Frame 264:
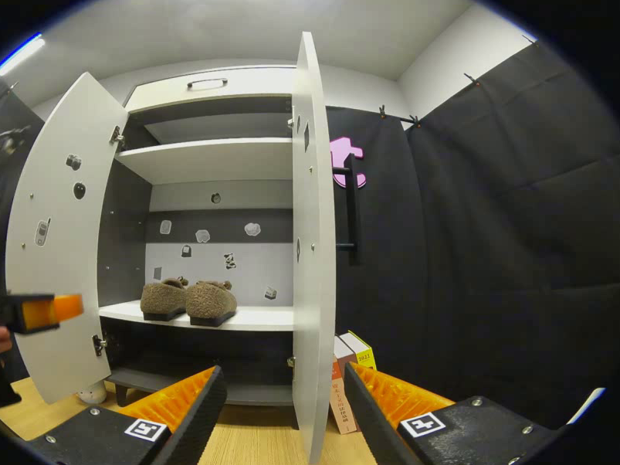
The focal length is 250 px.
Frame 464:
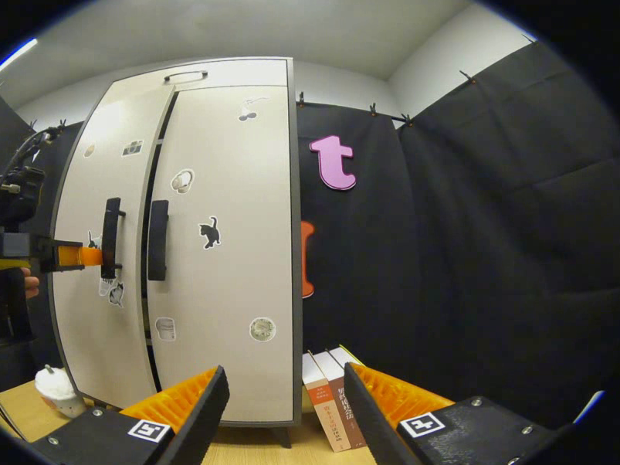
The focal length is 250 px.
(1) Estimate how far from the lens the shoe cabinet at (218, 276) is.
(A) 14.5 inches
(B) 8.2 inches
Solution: A
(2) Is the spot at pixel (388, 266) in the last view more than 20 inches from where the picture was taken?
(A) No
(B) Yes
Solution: B
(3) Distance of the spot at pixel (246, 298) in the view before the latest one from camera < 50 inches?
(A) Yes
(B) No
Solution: A
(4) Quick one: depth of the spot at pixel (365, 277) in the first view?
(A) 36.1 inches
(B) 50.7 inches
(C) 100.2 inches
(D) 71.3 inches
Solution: A
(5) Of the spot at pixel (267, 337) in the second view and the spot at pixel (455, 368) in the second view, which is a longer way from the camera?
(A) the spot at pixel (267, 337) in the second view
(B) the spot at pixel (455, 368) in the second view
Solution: B
